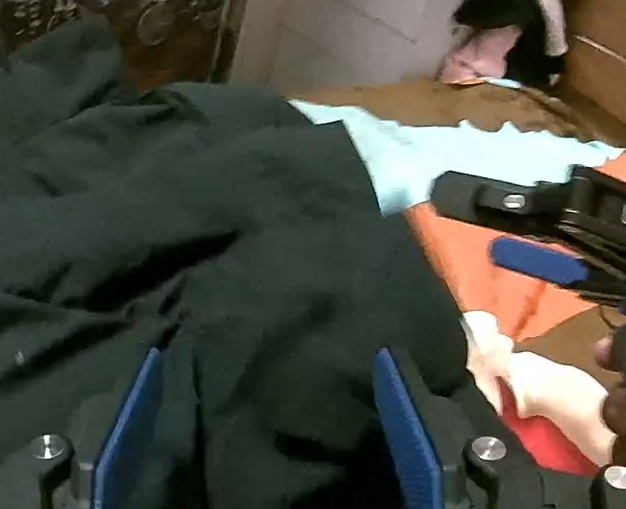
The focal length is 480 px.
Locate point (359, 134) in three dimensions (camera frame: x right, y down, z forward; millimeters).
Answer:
(49, -123, 485)

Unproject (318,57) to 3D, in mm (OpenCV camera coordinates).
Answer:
(20, -462, 1058)

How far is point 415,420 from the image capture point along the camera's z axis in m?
0.092

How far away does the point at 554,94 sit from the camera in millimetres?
1002

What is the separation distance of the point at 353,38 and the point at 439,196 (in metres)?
0.890

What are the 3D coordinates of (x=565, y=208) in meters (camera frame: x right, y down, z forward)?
(0.082, -0.014, 0.139)

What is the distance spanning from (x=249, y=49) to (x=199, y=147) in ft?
3.033

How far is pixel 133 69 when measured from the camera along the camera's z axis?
0.886 meters

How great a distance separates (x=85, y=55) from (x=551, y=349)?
47.9 cm

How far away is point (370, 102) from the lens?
65.9 centimetres

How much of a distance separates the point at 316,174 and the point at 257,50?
3.103 ft

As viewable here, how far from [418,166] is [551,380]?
0.256m

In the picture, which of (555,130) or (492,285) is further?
(555,130)

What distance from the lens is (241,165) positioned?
1.006ft

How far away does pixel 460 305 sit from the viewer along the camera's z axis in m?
0.363

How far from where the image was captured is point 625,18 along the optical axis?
0.920 meters

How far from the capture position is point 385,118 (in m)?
0.618

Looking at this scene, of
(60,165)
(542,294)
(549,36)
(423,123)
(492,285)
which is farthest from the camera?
(549,36)

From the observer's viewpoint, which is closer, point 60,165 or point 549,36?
point 60,165

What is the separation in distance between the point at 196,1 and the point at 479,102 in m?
0.618

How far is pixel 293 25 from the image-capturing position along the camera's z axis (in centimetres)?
108.6

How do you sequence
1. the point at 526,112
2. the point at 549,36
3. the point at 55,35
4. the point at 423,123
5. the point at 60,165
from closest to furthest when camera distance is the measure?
1. the point at 60,165
2. the point at 55,35
3. the point at 423,123
4. the point at 526,112
5. the point at 549,36
